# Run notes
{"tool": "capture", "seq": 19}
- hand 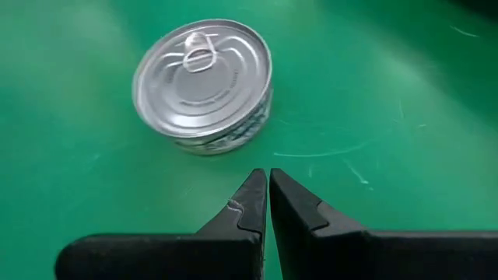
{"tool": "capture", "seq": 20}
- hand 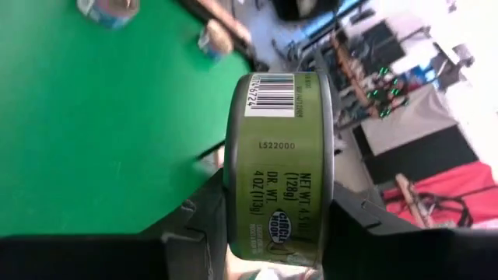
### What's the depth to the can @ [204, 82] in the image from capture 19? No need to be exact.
15 centimeters.

